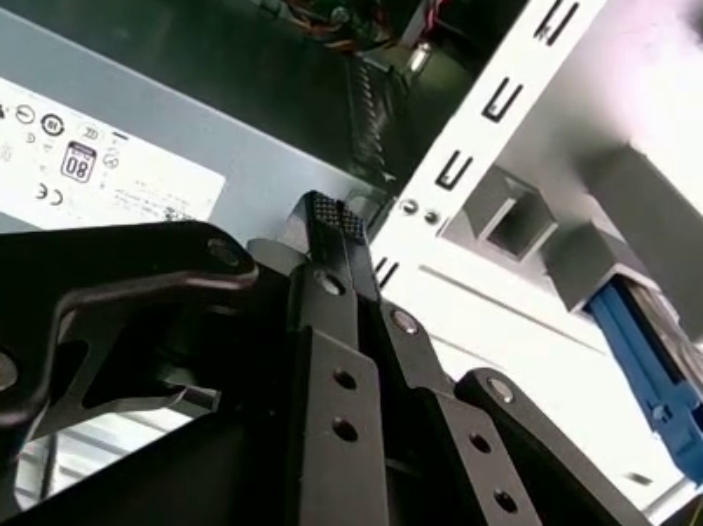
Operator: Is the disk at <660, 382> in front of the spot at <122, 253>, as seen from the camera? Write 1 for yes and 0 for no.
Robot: 0
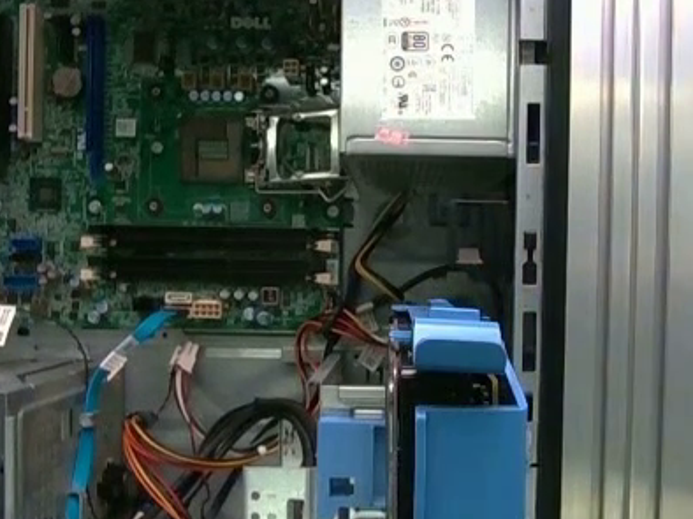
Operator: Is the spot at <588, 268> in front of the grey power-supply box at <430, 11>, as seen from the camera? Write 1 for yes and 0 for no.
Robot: 0
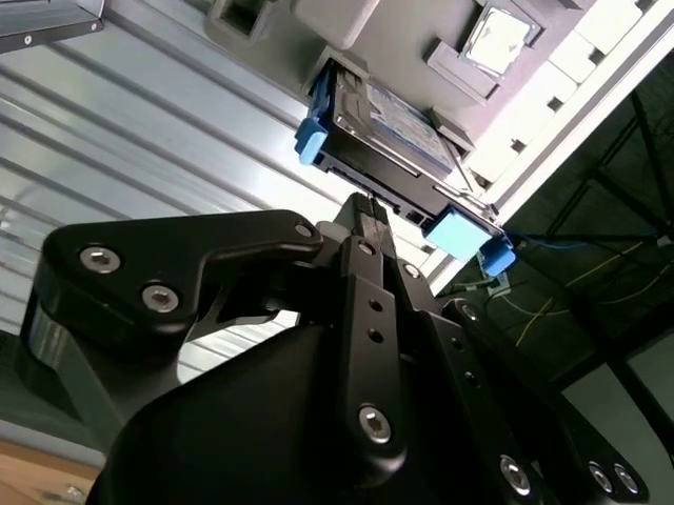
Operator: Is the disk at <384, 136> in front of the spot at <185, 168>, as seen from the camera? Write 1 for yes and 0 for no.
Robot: 1
